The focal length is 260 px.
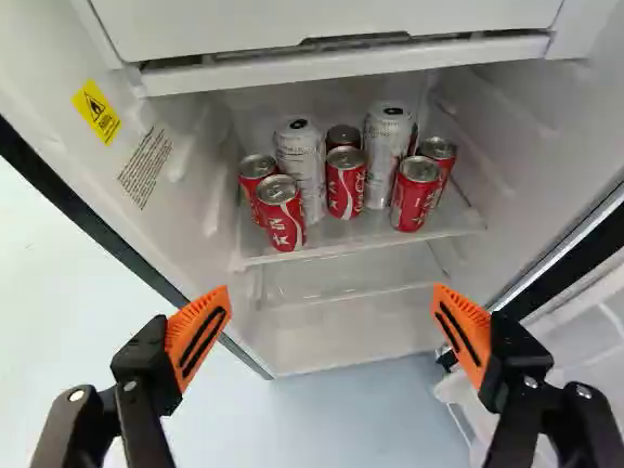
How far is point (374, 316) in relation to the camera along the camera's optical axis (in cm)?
68.1

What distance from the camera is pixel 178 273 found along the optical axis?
0.826 ft

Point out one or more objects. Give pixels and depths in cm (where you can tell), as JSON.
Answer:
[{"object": "shelf", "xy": [348, 248]}, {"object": "already opened fridge", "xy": [342, 13], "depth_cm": 17.5}]

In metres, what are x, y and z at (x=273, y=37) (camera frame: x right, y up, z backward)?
(-0.027, 0.138, -0.183)

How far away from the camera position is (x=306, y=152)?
0.321 metres

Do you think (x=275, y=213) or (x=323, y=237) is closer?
(x=275, y=213)

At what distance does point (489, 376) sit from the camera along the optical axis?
11.0cm

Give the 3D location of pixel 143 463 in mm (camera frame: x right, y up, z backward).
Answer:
(-52, -72, -82)

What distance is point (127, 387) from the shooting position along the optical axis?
0.107 meters

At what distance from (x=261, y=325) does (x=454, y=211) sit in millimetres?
412

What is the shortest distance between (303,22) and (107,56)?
134 mm

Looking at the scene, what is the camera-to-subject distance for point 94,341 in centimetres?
73.7

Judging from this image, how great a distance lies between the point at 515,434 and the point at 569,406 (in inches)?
1.28

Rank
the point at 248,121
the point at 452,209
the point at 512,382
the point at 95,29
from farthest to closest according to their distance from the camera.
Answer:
the point at 248,121, the point at 452,209, the point at 95,29, the point at 512,382

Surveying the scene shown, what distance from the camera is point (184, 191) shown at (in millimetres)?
279

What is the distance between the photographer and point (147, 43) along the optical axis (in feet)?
0.586

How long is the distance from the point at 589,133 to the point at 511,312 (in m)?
0.260

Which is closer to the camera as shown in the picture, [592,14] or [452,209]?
[592,14]
